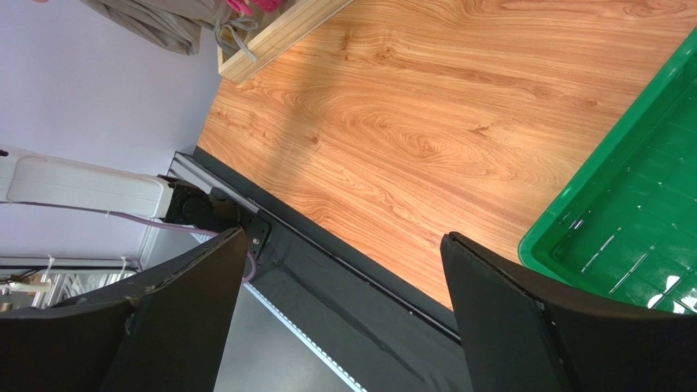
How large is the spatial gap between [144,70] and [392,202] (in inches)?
24.28

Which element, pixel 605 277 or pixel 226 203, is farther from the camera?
pixel 226 203

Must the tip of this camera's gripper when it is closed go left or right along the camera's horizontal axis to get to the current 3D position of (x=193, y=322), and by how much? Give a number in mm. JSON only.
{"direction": "left", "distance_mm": 42}

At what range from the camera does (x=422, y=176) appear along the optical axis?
44.9 cm

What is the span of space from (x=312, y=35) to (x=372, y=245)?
0.39 metres

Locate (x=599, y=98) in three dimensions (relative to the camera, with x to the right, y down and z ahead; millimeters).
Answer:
(256, -96, 348)

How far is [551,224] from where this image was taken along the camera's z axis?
0.30 meters

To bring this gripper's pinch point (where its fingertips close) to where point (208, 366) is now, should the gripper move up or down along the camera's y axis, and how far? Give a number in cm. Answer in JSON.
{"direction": "down", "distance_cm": 3.7}

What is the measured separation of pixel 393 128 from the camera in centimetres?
48.9

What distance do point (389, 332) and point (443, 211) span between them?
165mm

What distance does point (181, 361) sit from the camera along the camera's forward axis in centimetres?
9.1

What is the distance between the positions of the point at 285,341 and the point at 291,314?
4.1cm

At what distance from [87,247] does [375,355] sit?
0.70 metres

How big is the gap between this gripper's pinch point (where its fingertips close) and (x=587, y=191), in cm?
26.6

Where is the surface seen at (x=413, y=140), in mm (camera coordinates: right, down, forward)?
(92, -72, 466)

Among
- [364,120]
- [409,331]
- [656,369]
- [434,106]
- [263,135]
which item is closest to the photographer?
[656,369]

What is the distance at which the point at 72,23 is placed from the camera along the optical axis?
62.7 centimetres

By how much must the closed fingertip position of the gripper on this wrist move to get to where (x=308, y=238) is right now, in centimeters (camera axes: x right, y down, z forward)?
(-5.5, 5.2, 39.9)

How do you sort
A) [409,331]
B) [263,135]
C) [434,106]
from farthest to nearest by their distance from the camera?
[263,135]
[434,106]
[409,331]

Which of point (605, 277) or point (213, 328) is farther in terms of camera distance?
point (605, 277)

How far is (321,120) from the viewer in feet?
1.89

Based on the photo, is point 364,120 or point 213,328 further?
point 364,120

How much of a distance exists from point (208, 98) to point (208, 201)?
390mm

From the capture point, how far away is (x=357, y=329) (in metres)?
0.46

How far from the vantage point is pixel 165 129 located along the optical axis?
81.2 cm

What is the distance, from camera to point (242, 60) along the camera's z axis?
0.67 m

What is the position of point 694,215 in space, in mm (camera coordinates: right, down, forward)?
(294, 17, 292)
